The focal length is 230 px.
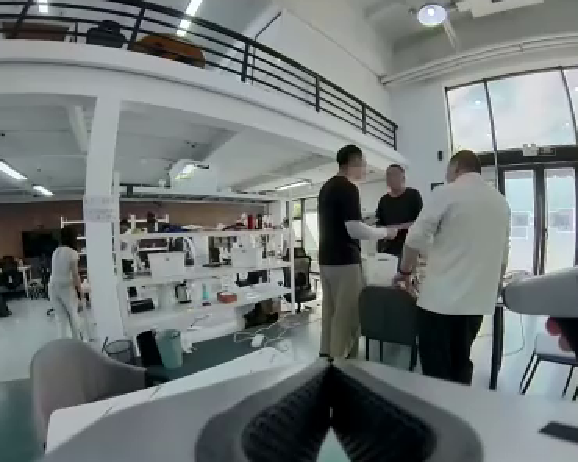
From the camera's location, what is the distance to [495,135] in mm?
3545

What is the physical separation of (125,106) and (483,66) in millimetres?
6299

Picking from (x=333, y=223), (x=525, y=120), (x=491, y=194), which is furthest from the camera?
(x=525, y=120)

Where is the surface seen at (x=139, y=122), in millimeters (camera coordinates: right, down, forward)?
(-1992, -1427, 2782)

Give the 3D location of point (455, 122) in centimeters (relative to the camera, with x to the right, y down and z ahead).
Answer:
(359.6, -249.1, 418.9)

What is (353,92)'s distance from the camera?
433.1 centimetres

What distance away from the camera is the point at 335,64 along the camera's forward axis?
4.03 meters

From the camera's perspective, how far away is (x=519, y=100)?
3092mm

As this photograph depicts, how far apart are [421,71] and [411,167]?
2.27 metres

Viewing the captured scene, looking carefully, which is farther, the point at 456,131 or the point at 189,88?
the point at 456,131

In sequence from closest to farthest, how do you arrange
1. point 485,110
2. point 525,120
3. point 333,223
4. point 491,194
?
1. point 491,194
2. point 333,223
3. point 525,120
4. point 485,110

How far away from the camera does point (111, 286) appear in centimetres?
182.0

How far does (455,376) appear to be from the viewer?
923 mm

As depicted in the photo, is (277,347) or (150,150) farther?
(150,150)

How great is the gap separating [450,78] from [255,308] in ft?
20.09

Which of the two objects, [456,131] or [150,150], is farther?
[456,131]

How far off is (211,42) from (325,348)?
12.762ft

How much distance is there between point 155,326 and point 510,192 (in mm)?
6029

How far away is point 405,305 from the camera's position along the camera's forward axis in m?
1.26

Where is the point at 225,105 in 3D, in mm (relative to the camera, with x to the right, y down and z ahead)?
(-717, -1375, 2431)

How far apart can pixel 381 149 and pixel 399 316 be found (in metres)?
3.78

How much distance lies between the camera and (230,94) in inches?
94.60

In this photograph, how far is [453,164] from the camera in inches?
41.91
